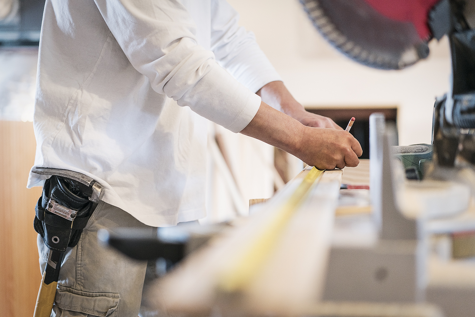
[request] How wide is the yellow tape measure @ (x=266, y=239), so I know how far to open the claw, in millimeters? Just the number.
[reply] 25
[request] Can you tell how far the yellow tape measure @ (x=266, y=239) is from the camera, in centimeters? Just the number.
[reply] 66
